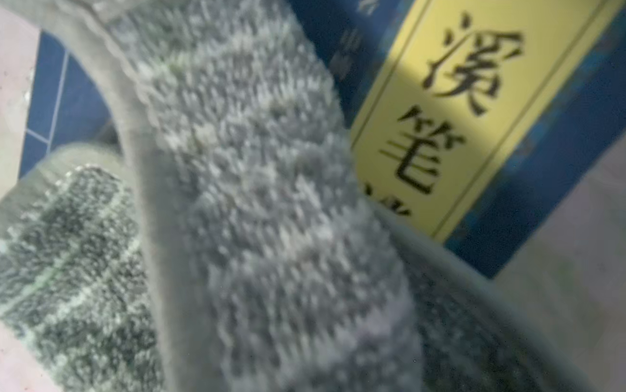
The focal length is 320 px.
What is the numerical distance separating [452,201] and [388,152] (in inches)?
0.78

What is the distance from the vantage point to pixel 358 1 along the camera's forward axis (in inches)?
2.88

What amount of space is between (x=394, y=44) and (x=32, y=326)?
4.40 inches

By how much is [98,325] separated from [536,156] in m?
0.117

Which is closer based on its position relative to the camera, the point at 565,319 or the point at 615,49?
the point at 615,49

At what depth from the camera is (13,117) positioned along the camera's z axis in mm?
99

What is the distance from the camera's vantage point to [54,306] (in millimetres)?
78

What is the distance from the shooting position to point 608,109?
8.0 cm

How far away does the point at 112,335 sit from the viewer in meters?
0.082

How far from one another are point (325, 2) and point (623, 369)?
11.4 centimetres

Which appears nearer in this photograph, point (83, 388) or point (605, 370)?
point (83, 388)

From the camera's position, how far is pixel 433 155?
84mm

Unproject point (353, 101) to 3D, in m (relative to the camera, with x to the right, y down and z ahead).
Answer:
(0.009, -0.022, 0.082)

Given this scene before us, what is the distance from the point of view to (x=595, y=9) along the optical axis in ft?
0.235

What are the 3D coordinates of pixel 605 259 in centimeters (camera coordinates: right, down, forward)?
(6.9, 1.4, 9.1)

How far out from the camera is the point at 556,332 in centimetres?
9.7

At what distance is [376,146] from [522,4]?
3.9cm

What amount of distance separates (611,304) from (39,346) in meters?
0.145

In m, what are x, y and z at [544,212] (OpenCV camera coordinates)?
(0.055, 0.003, 0.088)

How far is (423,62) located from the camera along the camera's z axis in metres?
0.077
